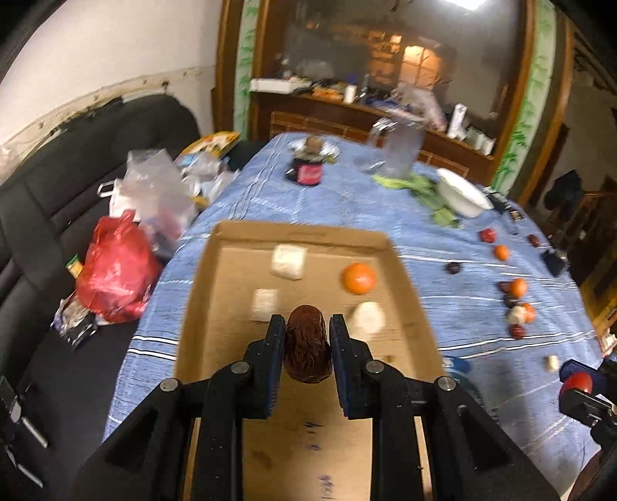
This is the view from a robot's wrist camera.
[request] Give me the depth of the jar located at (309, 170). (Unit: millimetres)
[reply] 383 millimetres
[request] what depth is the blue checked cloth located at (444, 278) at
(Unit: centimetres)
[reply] 29.0 centimetres
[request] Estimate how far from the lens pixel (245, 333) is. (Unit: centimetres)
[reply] 19.7 centimetres
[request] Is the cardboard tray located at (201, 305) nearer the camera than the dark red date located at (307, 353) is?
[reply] nope
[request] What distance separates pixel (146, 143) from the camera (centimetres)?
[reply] 74.5 centimetres
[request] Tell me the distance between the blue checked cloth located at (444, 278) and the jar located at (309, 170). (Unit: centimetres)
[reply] 27.4 centimetres
